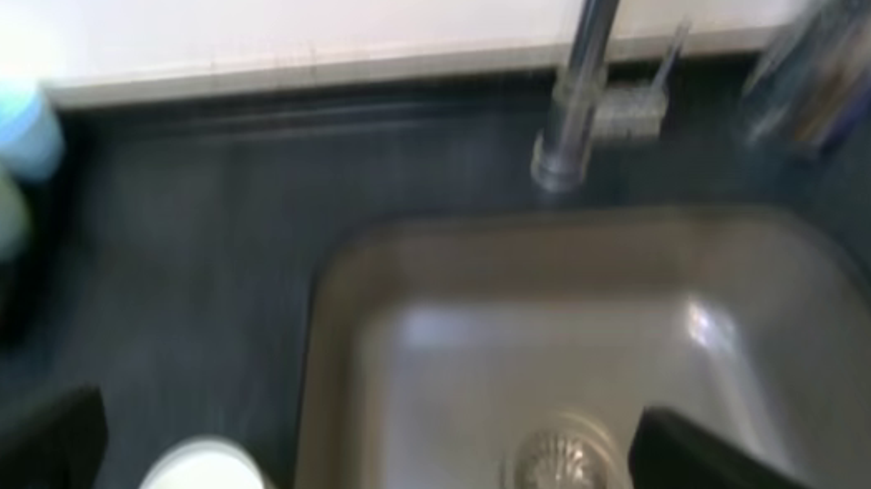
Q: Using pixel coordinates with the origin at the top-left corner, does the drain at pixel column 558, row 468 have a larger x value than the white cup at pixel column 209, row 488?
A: yes
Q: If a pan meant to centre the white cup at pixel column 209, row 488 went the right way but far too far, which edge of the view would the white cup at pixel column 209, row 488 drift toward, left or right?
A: right
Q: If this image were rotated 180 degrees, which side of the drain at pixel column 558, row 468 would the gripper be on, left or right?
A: right
